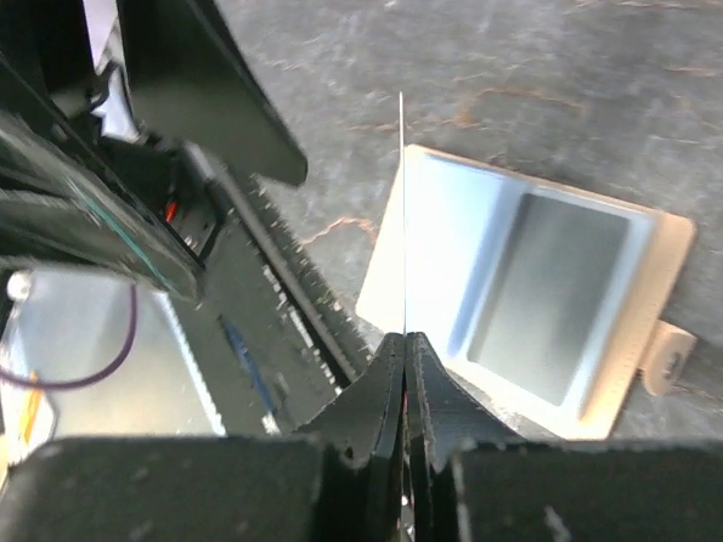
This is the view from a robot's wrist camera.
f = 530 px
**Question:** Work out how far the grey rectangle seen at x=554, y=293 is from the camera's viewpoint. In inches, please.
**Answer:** 9.2 inches.

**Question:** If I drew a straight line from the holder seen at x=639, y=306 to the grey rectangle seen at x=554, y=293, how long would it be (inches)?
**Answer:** 1.4 inches.

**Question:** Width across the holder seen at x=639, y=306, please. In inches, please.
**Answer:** 4.1 inches.

